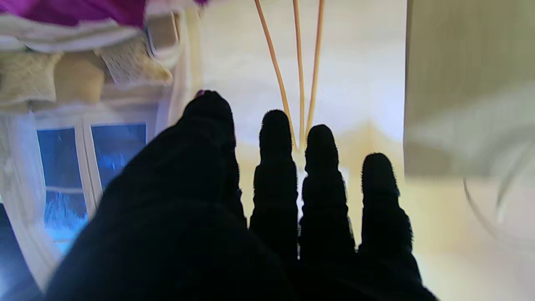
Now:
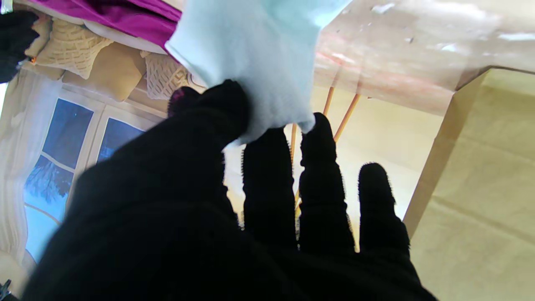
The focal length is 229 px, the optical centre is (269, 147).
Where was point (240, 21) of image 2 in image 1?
out of view
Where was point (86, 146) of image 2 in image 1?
[83, 163]
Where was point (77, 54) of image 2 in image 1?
[35, 79]
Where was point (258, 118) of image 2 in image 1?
out of view
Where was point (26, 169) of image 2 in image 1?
[39, 208]
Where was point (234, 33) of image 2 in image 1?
out of view
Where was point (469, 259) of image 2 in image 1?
out of view
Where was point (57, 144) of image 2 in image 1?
[56, 173]
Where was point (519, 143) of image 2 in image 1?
out of view
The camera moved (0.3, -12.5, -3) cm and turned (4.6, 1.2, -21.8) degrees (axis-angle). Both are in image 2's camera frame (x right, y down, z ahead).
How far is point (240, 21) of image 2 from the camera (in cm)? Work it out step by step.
In image 1: out of view, so can't triangulate
Depth by eye ~ 9.3 cm
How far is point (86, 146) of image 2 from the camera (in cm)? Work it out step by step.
In image 1: (83, 163)
Lens distortion: small
Without the rotation = (83, 163) rotated by (-4.6, -1.2, 21.8) degrees = (80, 109)
Shift in y = 109 - 146 = -37 px
Pixels from centre = 109 - 147 = -38 px
Depth = (focal length * move down - pixels from centre * move ahead) / shift = (229 * (-12.5) - (-38) * (-3)) / (-37) = (-2862.5 - 114) / (-37) = -2976.5 / (-37) = 80.4 cm
